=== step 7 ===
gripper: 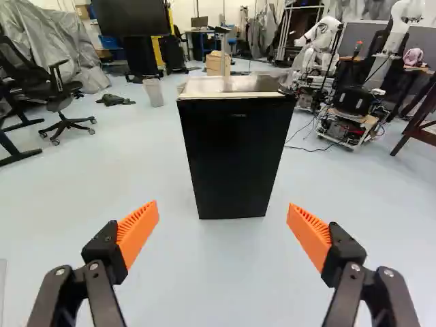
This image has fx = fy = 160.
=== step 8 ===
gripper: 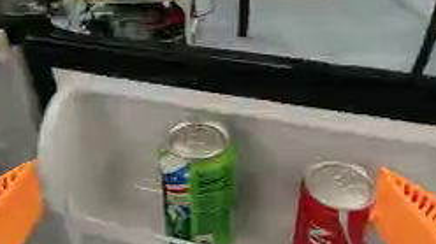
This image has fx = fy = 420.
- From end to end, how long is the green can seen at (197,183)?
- 0.10 m
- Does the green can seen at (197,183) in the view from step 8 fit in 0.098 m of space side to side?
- Yes
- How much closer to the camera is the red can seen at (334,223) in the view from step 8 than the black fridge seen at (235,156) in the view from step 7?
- 0.47 m
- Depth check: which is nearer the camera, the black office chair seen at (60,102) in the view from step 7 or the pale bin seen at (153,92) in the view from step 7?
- The black office chair
